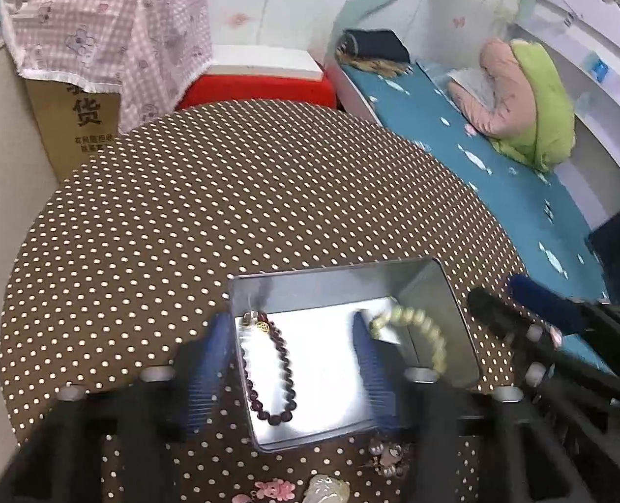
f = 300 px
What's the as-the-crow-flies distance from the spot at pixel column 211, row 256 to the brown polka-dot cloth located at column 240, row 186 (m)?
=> 0.09
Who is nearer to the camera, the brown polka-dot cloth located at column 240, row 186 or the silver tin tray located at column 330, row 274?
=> silver tin tray
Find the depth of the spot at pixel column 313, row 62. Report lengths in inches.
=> 50
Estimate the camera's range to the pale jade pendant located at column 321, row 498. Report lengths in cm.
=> 15
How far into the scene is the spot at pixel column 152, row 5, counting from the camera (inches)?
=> 21
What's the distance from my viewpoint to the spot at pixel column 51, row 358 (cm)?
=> 16
